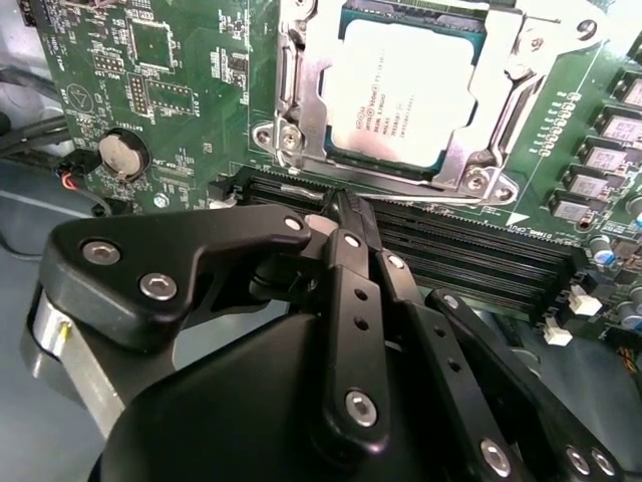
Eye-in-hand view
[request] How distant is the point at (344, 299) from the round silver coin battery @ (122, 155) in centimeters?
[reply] approx. 13.8 cm
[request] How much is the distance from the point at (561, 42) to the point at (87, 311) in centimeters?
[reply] approx. 13.7 cm
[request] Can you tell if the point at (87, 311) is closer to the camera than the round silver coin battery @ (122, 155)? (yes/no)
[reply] yes
